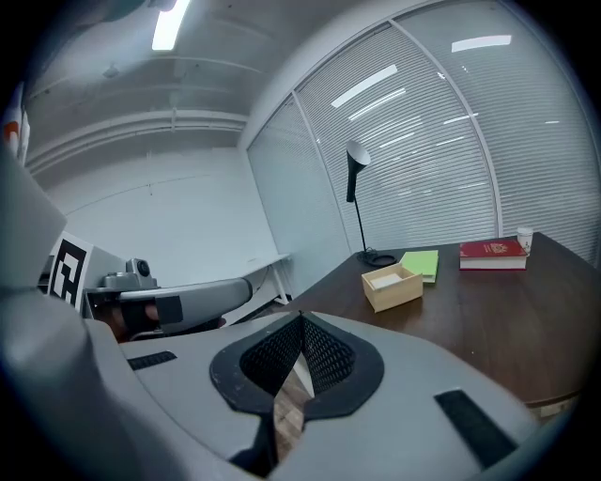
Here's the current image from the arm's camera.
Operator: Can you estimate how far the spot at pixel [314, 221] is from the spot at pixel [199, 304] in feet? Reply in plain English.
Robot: My estimate is 4.3 ft.
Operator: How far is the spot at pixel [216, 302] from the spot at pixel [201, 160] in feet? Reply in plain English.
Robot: They're about 7.4 ft apart.
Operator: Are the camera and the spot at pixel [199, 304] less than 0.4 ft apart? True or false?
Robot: true
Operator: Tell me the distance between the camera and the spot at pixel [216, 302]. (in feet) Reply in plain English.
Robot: I'd estimate 0.3 ft.
